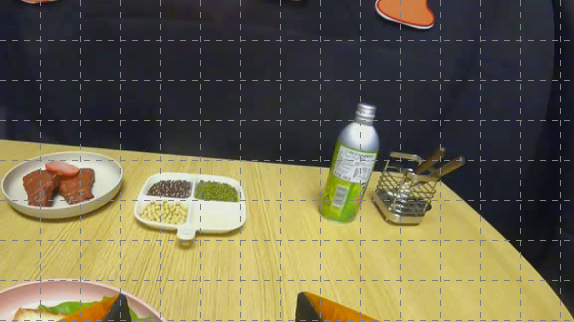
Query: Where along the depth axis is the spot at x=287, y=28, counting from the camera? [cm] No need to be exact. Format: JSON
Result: {"value_cm": 68}
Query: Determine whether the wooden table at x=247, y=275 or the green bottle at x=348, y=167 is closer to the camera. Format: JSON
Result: {"value": "wooden table"}
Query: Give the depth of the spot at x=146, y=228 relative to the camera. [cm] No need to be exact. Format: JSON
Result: {"value_cm": 42}
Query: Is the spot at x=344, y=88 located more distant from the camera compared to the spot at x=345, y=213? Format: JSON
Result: {"value": true}
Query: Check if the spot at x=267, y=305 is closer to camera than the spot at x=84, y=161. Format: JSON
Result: {"value": true}
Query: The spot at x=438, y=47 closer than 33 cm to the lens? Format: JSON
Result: {"value": false}
